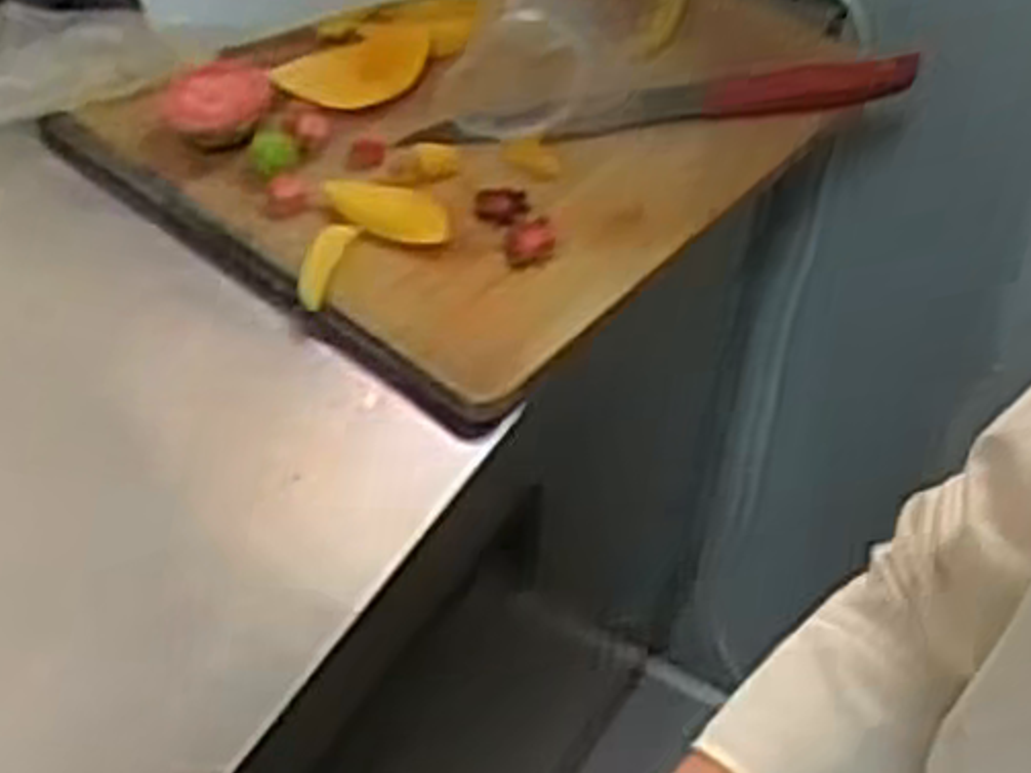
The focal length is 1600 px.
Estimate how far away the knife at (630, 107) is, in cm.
88.6
